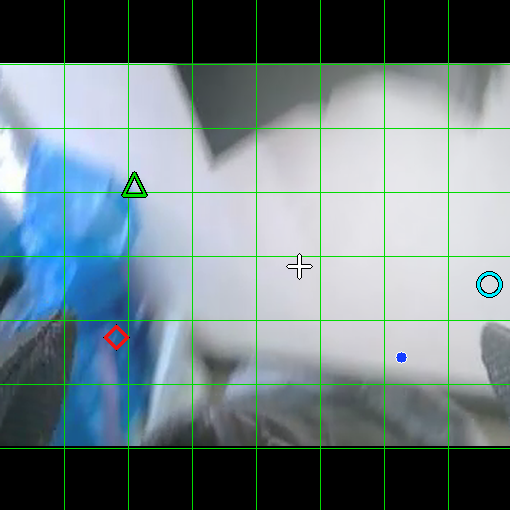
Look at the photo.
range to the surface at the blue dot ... 66.5 cm
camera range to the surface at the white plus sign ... 65.6 cm
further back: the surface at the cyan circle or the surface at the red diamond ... The surface at the red diamond
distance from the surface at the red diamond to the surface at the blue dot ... 46.1 cm
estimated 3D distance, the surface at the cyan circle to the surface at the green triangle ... 49.9 cm
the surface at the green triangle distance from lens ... 72.8 cm
